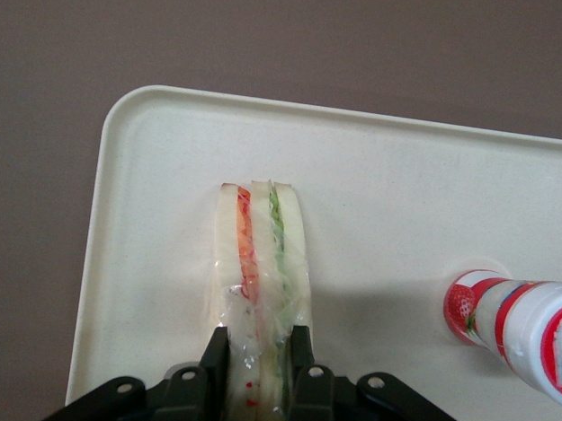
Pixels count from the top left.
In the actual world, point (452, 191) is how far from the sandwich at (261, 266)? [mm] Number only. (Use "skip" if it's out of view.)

152

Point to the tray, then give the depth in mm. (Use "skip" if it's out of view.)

(398, 194), 232 mm

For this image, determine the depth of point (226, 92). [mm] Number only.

233

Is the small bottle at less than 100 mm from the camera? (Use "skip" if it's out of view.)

no

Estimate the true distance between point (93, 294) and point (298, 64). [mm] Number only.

200

